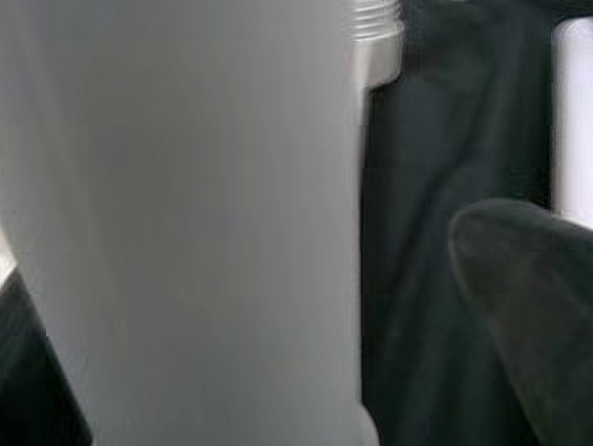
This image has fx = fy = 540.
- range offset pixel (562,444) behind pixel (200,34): 0.9 in.
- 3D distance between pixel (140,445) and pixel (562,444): 2.1 in.
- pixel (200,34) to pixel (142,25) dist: 0.2 in.
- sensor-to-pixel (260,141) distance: 2.2 in.
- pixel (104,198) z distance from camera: 2.2 in.
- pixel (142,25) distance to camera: 1.9 in.
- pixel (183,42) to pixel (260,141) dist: 0.5 in.
